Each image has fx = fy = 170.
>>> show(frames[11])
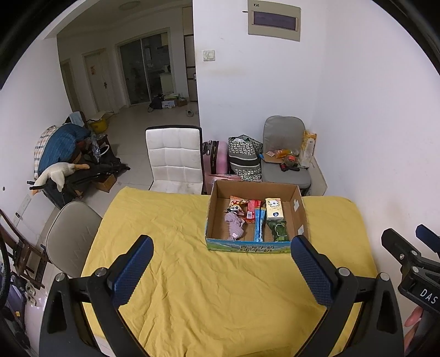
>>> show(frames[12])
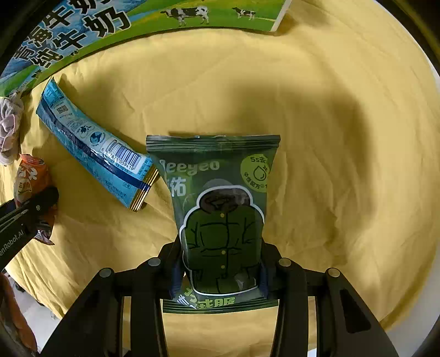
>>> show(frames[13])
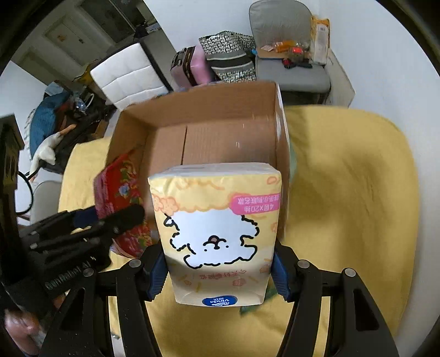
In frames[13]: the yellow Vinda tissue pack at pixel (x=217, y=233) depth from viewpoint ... 82 mm
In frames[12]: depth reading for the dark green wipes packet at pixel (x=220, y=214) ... 77 mm
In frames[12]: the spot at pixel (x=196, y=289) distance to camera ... 79 mm
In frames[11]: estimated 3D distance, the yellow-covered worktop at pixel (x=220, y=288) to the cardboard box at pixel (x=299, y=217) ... 377 mm
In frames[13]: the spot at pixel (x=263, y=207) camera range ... 78 mm
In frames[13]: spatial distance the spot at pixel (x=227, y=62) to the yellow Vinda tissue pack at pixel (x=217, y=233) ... 920 mm
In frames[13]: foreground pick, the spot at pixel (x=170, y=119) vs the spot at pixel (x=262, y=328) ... the spot at pixel (x=262, y=328)
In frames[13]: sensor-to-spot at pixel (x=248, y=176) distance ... 75 mm
